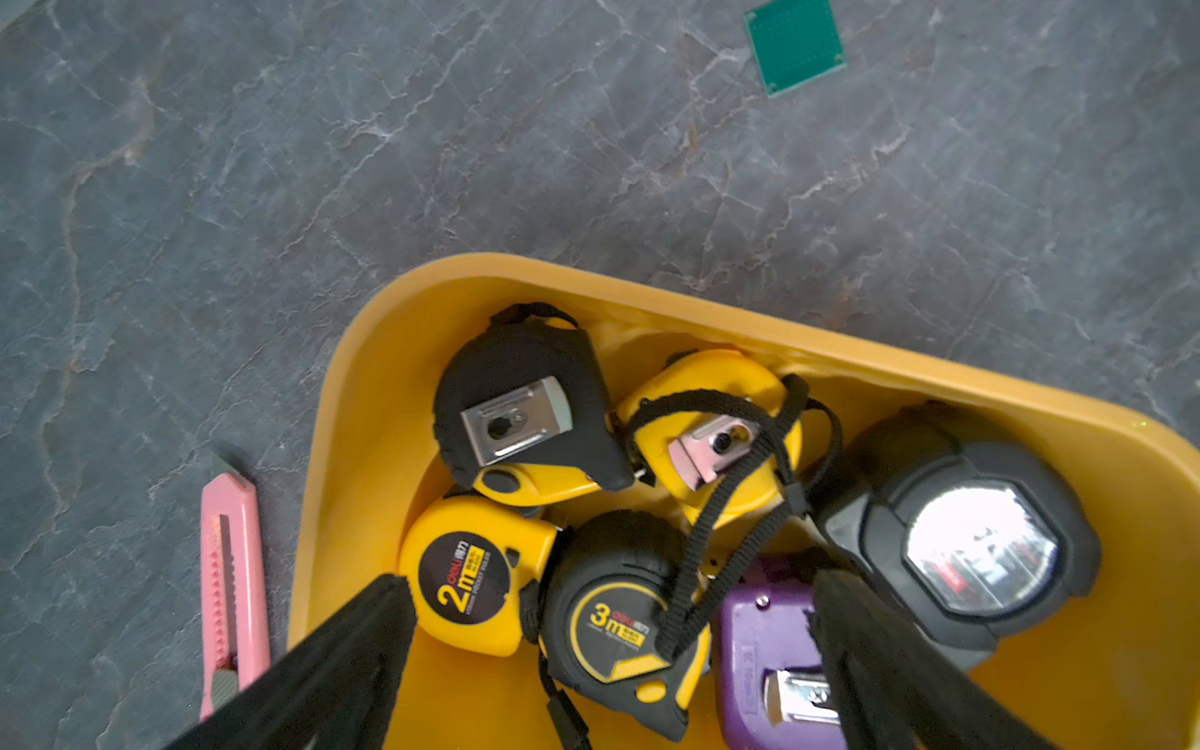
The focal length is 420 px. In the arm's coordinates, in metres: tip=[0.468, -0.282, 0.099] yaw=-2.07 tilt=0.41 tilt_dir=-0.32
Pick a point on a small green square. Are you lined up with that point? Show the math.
Small green square: at (789, 27)
Spot straight below the gripper: (616, 484)
Error right in the image ≈ 0.064 m
Error up in the image ≈ 0.163 m
Image right, in the arm's axes = (cos(yaw), sin(yaw)) = (cos(-2.07), sin(-2.07)) = (-0.479, -0.878)
Image up, in the arm's axes = (-sin(yaw), cos(yaw)) = (0.878, -0.479)
Move = error right × image right + error up × image up = 0.064 × (-0.479, -0.878) + 0.163 × (0.878, -0.479) = (0.112, -0.134) m
Target = tip + move = (0.468, -0.282) + (0.112, -0.134) = (0.580, -0.416) m
Distance to move = √(0.112² + (-0.134)²) = 0.175 m
Lined up (within 0.02 m)? 0.175 ≥ 0.02, so no
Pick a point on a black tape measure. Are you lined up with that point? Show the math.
Black tape measure: at (610, 579)
Spot straight below the gripper: (616, 484)
Error right in the image ≈ -0.001 m
Error up in the image ≈ -0.020 m
Image right, in the arm's axes = (cos(yaw), sin(yaw)) = (cos(-2.07), sin(-2.07)) = (-0.479, -0.878)
Image up, in the arm's axes = (-sin(yaw), cos(yaw)) = (0.878, -0.479)
Move = error right × image right + error up × image up = -0.001 × (-0.479, -0.878) + (-0.020) × (0.878, -0.479) = (-0.017, 0.010) m
Target = tip + move = (0.468, -0.282) + (-0.017, 0.010) = (0.451, -0.272) m
Distance to move = √((-0.017)² + 0.010²) = 0.01972 m
Lined up (within 0.02 m)? 0.01972 < 0.02, so yes
